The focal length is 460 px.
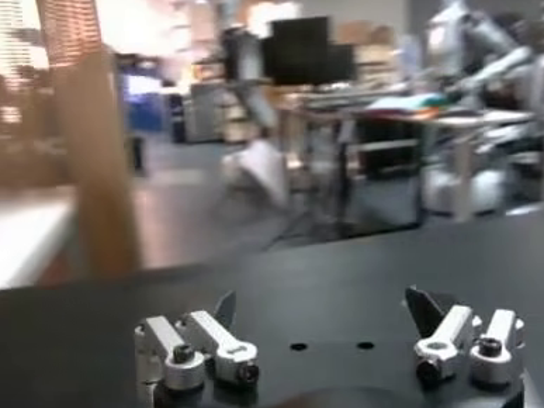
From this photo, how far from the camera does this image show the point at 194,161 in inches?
206.00

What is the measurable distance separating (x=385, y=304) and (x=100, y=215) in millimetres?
839

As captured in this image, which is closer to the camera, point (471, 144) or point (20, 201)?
point (20, 201)

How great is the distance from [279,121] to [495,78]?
1.91 meters

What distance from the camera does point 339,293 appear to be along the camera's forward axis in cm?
51.8

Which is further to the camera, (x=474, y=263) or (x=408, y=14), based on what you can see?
(x=408, y=14)

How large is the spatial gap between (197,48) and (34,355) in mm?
6474

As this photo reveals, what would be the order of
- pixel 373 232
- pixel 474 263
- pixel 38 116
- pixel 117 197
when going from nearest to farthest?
pixel 474 263 < pixel 117 197 < pixel 38 116 < pixel 373 232

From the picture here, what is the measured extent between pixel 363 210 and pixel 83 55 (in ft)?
7.99

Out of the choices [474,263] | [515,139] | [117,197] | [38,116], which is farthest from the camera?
[515,139]

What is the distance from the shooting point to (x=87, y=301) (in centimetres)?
55.1

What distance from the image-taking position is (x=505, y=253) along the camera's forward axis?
1.884ft

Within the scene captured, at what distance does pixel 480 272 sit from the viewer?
536 mm

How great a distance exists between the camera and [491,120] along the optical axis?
1.60m

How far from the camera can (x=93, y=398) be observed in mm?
391

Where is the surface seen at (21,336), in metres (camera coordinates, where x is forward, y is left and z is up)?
(0.489, 0.253, -0.134)

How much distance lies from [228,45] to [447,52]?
139.2cm

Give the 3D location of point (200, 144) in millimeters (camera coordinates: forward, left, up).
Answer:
(6278, 951, 807)

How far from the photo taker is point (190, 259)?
8.803 ft

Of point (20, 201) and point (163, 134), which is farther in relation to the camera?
point (163, 134)

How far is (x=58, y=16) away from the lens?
108.0 centimetres

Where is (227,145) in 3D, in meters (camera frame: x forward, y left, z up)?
(6.085, 0.576, 0.766)

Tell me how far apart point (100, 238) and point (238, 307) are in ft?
2.49
